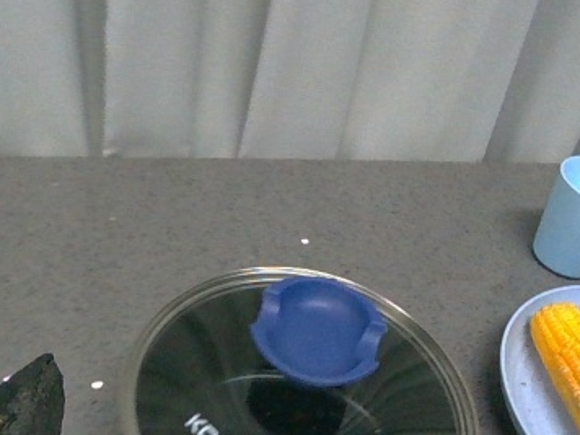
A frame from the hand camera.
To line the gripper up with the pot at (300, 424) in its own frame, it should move 0.4 centimeters to the right and 14.5 centimeters down.
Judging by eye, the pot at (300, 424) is 29.6 centimeters from the camera.
